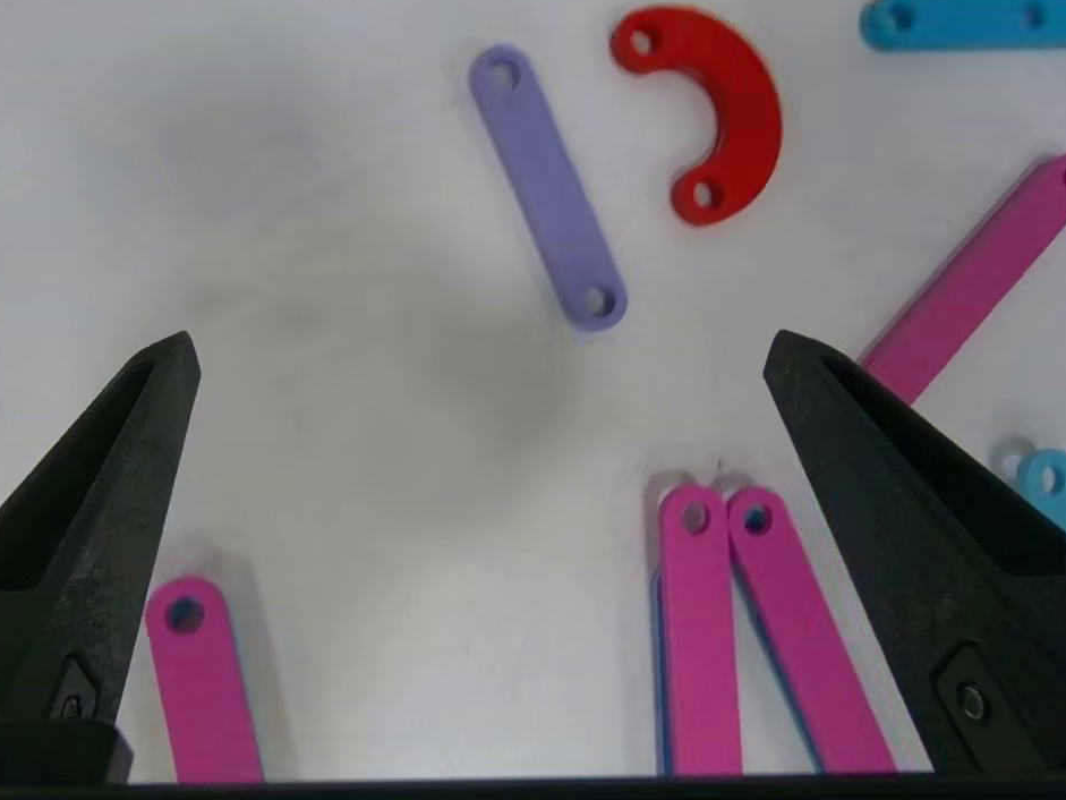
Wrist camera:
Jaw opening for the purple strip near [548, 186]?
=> 1.9 cm
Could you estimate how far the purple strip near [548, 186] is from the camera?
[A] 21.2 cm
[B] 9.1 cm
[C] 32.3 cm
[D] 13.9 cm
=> A
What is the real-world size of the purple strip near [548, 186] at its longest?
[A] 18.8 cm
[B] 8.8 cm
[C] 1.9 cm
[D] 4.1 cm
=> B
